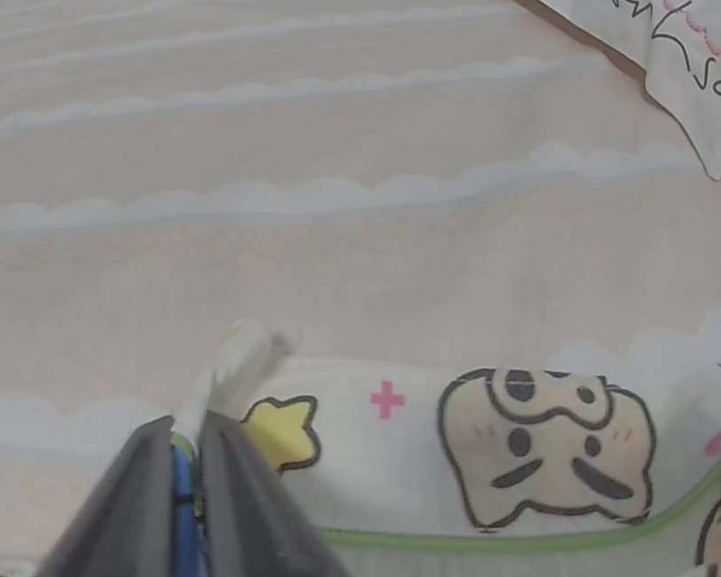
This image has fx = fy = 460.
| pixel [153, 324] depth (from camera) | 11.6 cm |
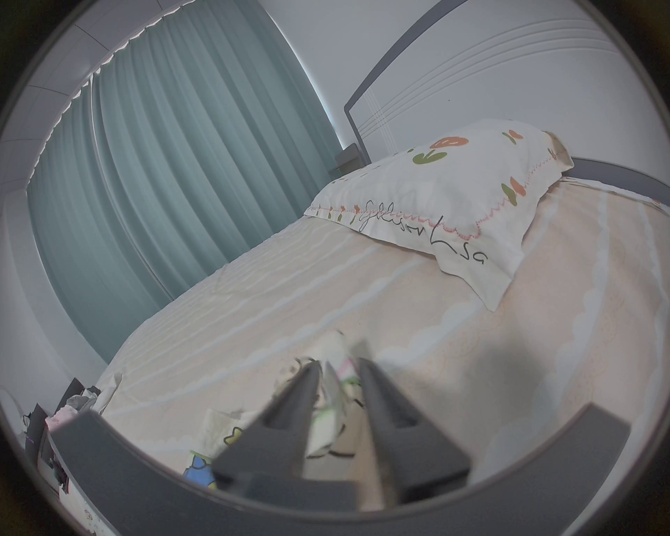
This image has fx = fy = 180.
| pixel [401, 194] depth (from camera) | 18.0 cm |
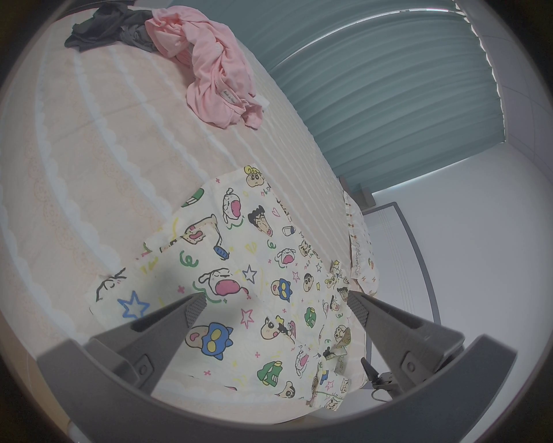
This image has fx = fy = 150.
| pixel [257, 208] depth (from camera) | 26.4 cm |
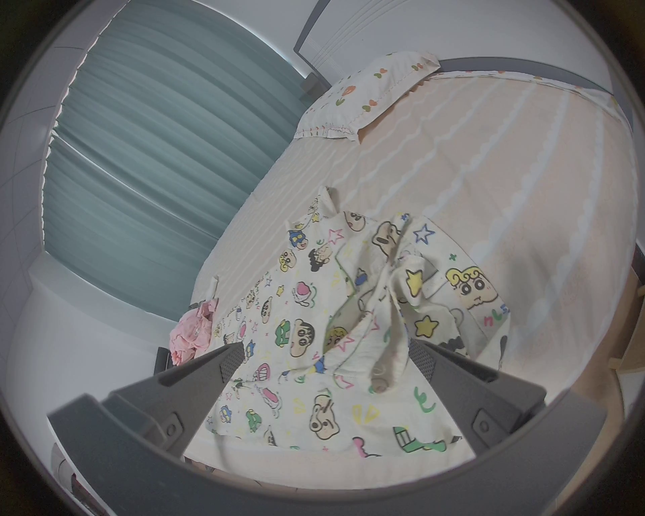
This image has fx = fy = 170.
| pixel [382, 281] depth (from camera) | 18.9 cm |
